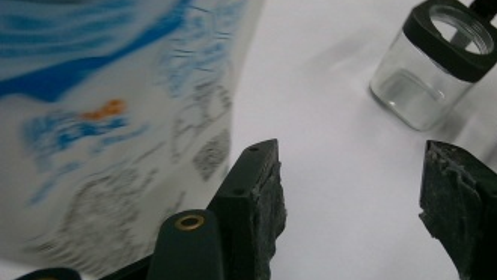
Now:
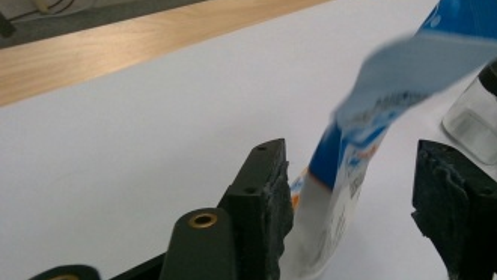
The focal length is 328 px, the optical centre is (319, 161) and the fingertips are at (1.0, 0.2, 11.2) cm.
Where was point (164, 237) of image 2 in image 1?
out of view
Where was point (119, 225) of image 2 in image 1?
out of view
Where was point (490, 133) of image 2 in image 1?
[426, 95]
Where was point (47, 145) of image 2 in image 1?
out of view
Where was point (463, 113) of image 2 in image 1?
[395, 74]
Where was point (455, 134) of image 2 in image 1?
[384, 98]
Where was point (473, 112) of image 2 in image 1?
[408, 72]
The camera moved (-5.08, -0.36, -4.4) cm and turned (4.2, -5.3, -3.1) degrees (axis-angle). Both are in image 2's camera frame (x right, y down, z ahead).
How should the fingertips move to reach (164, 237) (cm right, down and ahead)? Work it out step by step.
Same point in image 1: out of view, so can't triangulate
Estimated depth ≈ 20.9 cm
Right of the camera = (x - centre x) × depth / focal length = (164 - 319) × 20.9 / 328 = -9.9 cm
Down from the camera = (y - centre y) × depth / focal length = (237 - 161) × 20.9 / 328 = 4.8 cm
Offset = (right, down, depth) - fingertips = (-9.9, 4.8, 20.9) - (1.0, 0.2, 11.2) = (-10.9, 4.6, 9.7) cm
Between the fingers? no
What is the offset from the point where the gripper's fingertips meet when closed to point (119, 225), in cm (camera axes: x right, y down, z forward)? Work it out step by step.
Same point in image 1: out of view, so can't triangulate
Estimated depth ≈ 20.6 cm
Right of the camera = (x - centre x) × depth / focal length = (119 - 319) × 20.6 / 328 = -12.6 cm
Down from the camera = (y - centre y) × depth / focal length = (225 - 161) × 20.6 / 328 = 4.0 cm
Offset = (right, down, depth) - fingertips = (-12.6, 4.0, 20.6) - (1.0, 0.2, 11.2) = (-13.6, 3.8, 9.4) cm
Between the fingers? no
